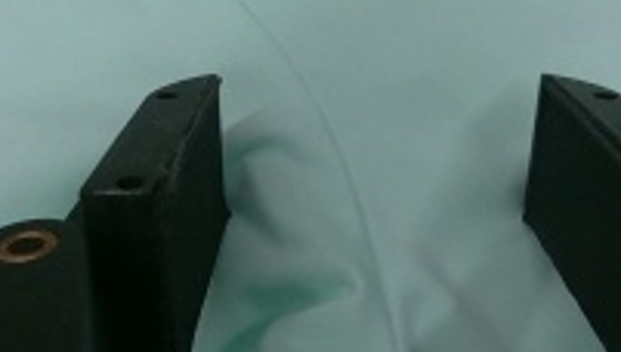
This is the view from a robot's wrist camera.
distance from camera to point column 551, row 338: 8.8 cm.
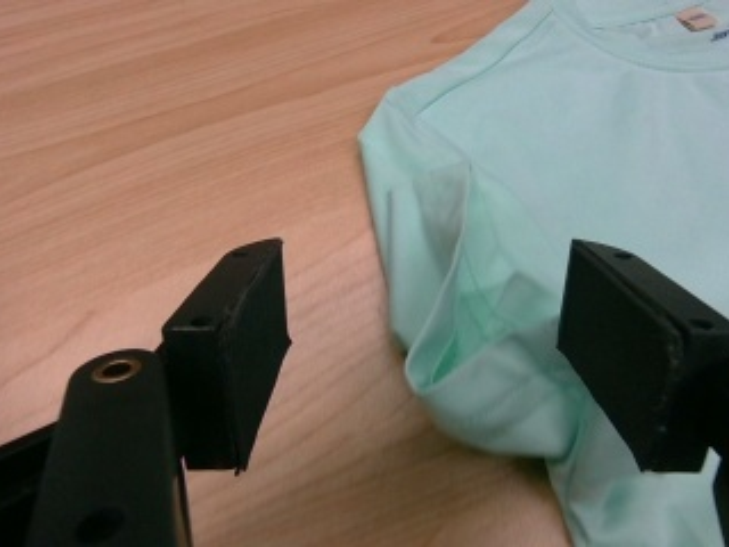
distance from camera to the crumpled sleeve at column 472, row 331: 12.7 cm.
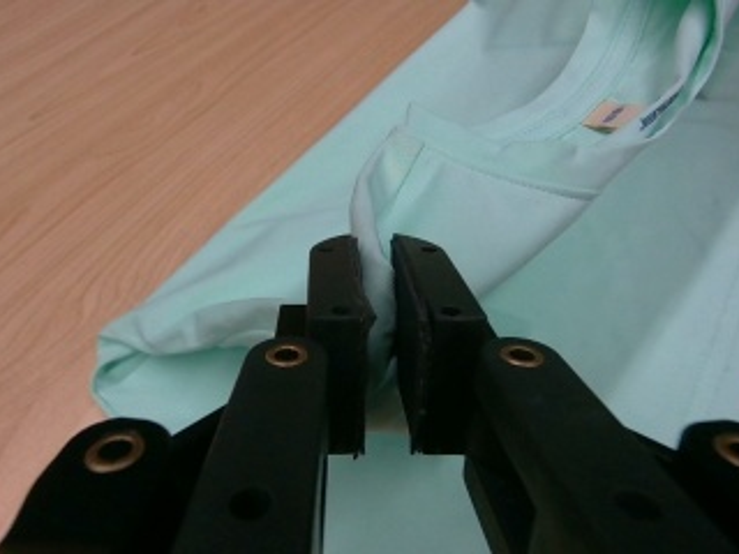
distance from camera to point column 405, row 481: 17.0 cm.
